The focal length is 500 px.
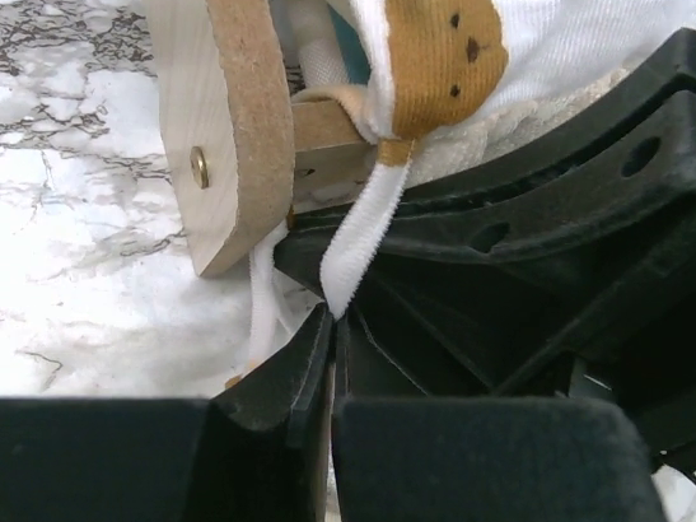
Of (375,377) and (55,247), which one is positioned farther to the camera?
(55,247)

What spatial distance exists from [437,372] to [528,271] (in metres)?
0.054

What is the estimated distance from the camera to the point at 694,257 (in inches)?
2.91

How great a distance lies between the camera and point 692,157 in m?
0.068

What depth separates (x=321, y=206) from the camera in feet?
0.548

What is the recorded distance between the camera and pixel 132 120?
0.229 m

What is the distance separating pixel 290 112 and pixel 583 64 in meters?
0.084

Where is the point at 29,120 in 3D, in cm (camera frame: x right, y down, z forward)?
(-13.6, -6.0, 21.4)

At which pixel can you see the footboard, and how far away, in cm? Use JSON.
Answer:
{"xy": [223, 93], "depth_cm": 10.2}

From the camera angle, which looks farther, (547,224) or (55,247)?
(55,247)

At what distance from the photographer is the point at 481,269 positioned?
11.2 cm

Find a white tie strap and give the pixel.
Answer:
[363,227]

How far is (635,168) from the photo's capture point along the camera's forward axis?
79 mm

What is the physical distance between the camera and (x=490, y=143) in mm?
137

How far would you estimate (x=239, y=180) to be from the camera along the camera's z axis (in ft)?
0.358

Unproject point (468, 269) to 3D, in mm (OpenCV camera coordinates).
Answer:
(28, 2, 116)

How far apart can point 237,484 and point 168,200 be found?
0.671ft

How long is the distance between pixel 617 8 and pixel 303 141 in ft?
0.285

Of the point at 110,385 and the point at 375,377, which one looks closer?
the point at 375,377
